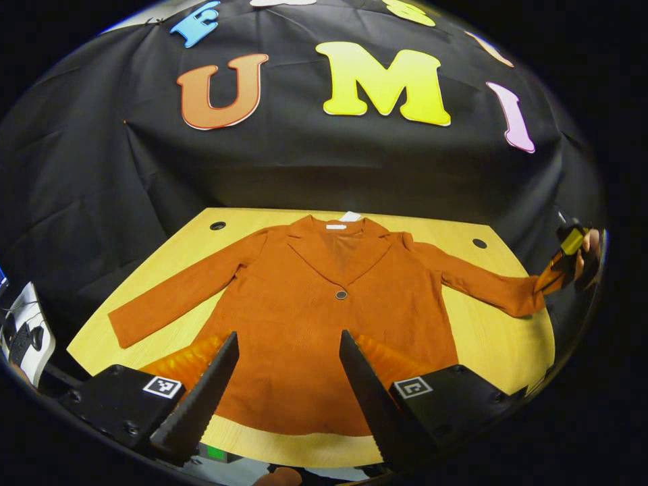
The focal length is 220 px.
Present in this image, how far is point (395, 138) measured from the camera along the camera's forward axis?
48.8 centimetres

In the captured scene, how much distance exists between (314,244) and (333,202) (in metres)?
0.201

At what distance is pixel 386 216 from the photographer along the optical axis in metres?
0.659

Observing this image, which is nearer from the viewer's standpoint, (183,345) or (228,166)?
(183,345)

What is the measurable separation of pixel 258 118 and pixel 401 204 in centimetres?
50.7

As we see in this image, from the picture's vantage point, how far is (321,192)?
0.630 metres

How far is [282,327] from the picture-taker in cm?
31.9

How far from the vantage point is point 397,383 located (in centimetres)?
7.1

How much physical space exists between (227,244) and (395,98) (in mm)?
635

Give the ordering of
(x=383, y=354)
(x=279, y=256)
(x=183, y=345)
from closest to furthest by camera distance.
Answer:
(x=383, y=354), (x=183, y=345), (x=279, y=256)

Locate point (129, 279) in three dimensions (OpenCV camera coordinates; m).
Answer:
(-0.487, 0.105, 0.373)

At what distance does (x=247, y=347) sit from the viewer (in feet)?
0.918

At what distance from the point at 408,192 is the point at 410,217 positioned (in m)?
0.098

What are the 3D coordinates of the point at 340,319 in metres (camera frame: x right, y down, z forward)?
(0.030, 0.143, 0.337)

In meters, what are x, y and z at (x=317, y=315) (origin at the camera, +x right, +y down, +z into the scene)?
(-0.008, 0.138, 0.344)

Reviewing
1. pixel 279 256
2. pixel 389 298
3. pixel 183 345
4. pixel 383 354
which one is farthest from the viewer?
pixel 279 256

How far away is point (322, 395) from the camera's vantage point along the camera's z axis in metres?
0.217

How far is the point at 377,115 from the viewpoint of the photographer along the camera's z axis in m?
0.458

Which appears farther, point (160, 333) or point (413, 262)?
point (413, 262)

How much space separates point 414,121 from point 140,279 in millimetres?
842

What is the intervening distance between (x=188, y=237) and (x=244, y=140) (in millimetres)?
370

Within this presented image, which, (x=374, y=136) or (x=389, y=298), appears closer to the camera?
(x=389, y=298)

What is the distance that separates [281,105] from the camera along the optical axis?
0.466 m
